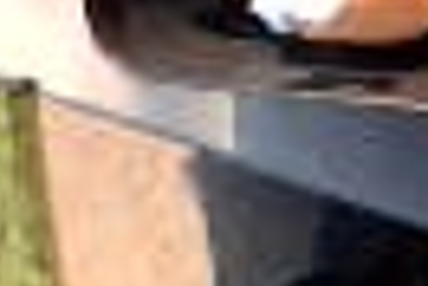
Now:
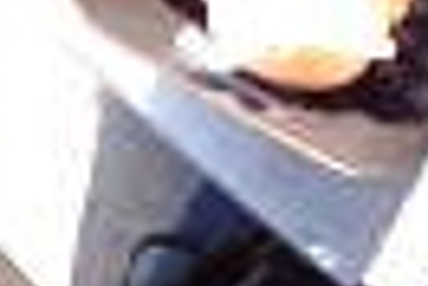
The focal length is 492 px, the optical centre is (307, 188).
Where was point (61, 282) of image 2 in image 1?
out of view
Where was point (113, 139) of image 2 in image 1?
[219, 204]
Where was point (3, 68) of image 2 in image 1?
[90, 179]
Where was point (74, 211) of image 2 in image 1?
out of view
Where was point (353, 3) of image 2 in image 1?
out of view
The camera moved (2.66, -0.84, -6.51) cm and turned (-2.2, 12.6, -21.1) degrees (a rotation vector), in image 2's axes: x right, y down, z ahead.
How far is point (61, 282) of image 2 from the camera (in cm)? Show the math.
Same point in image 1: out of view, so can't triangulate
Depth ~ 148.2 cm
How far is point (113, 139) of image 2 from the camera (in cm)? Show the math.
Same point in image 1: (219, 204)
Lens distortion: too large to triangulate
Depth ~ 121.9 cm
